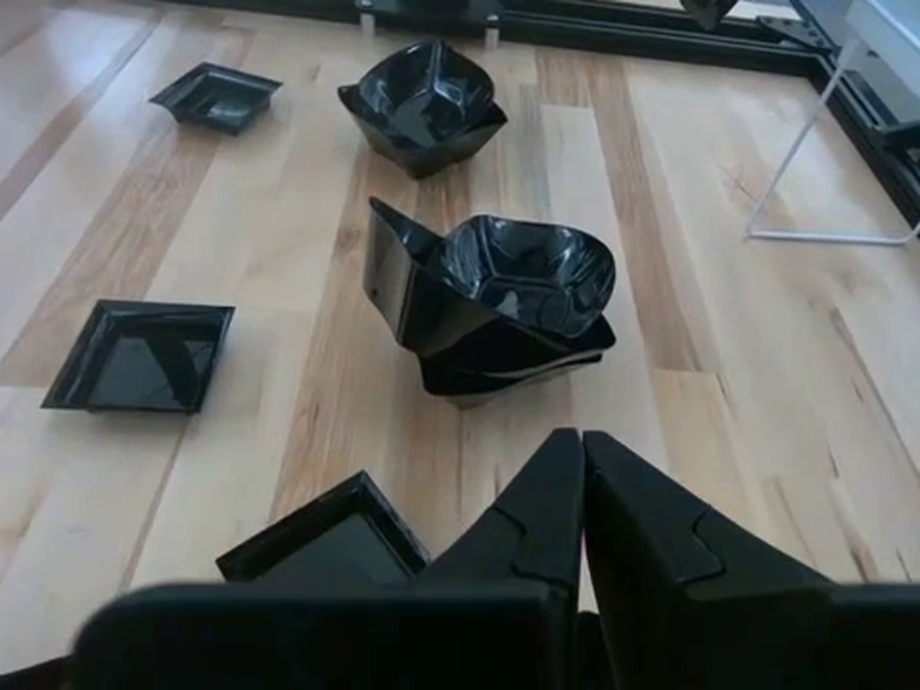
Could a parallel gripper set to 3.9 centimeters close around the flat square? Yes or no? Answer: No
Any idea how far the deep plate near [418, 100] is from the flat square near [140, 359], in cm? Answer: Estimated: 23.6 centimeters.
